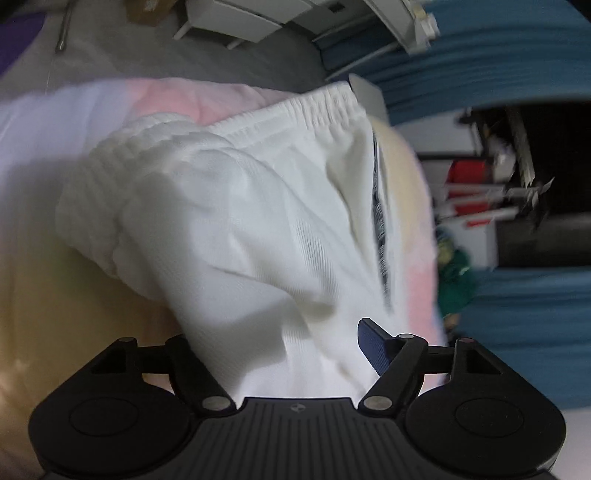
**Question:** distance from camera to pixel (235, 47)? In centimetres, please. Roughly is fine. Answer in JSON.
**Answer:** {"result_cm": 108}

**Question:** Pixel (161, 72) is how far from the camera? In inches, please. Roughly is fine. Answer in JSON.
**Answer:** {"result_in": 31}

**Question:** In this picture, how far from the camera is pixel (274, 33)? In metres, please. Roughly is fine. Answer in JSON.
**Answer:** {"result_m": 1.30}

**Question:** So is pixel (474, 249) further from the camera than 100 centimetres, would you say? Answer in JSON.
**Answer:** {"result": true}

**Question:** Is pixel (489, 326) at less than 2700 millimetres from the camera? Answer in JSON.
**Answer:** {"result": true}

